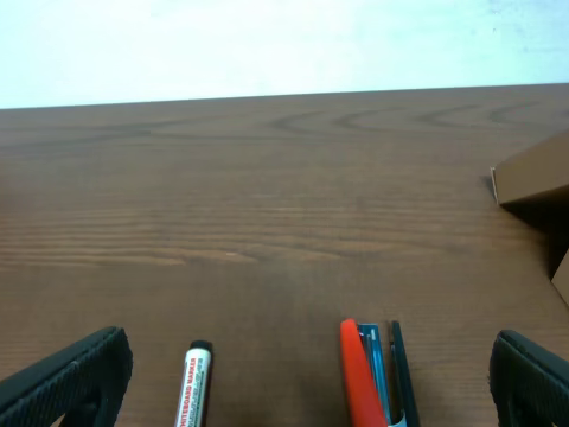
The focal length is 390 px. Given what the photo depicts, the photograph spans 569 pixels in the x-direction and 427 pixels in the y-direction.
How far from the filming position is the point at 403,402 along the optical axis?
21.7 cm

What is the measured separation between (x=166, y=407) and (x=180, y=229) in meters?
0.169

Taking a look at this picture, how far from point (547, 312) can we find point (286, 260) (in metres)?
0.200

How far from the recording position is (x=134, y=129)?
0.540 metres

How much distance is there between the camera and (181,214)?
0.388m

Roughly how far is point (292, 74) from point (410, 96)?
0.178m

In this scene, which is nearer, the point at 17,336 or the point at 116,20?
the point at 17,336

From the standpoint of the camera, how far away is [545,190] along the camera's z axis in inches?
11.04

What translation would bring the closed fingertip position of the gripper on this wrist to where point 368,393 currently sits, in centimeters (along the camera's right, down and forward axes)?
(4.2, 6.6, 11.5)

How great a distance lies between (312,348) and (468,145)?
321 millimetres

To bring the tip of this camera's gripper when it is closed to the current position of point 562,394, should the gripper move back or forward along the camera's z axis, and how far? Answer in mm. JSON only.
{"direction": "back", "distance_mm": 29}

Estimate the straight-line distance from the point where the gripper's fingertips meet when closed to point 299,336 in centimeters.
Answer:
18.2

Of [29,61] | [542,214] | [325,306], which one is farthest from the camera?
[29,61]

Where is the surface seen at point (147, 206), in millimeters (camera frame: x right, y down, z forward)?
(-140, -7, 401)

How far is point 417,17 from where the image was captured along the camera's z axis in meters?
0.509

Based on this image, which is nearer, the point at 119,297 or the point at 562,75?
the point at 119,297

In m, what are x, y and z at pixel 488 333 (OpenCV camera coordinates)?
(0.141, 0.083, 0.256)

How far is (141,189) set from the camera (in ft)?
1.402

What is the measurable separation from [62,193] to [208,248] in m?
0.203

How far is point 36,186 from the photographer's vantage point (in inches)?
17.67

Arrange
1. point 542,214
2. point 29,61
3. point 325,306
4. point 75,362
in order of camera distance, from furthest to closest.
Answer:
point 29,61, point 542,214, point 325,306, point 75,362

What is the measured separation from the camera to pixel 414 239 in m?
0.333

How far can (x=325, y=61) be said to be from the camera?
0.553m

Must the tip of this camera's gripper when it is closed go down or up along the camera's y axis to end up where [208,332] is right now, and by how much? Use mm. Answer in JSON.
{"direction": "down", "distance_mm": 51}

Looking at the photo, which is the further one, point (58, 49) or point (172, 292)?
point (58, 49)

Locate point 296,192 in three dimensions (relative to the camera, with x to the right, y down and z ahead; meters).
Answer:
(0.013, -0.021, 0.399)

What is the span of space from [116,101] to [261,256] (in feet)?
1.392
